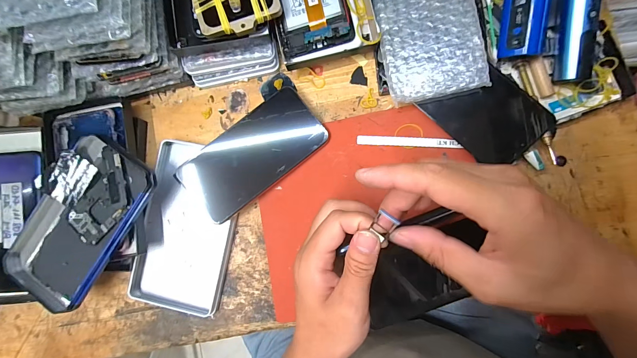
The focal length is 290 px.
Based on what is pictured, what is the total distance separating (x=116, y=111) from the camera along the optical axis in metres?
0.32

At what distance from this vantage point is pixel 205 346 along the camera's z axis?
0.98 metres

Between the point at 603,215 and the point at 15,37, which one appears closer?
the point at 15,37

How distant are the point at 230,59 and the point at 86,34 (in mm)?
115

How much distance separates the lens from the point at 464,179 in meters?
0.16

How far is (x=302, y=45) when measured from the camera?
11.52 inches

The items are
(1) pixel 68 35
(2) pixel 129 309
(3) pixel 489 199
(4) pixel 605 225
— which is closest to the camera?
(3) pixel 489 199

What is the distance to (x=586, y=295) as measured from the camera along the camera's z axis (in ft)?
0.50

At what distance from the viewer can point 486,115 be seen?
283 mm

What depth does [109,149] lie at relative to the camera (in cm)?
29.7

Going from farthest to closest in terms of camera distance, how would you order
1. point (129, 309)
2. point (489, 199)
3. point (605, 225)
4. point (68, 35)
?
point (129, 309) → point (605, 225) → point (68, 35) → point (489, 199)

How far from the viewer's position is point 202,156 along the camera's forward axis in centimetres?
28.2

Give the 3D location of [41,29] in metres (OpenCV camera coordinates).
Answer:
(-0.219, -0.118, 0.231)

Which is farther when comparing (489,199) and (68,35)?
(68,35)

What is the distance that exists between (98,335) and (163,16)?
352 mm

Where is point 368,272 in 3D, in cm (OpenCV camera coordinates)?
(3.7, 7.0, 21.9)

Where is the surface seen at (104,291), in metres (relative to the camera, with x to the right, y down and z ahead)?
(-0.243, 0.128, 0.333)

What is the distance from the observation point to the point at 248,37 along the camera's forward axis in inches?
11.68

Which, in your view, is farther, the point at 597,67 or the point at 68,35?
the point at 597,67

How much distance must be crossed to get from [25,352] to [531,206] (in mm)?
514

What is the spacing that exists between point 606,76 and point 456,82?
0.16 metres

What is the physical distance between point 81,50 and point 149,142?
0.11m

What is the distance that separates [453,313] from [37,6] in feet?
1.79
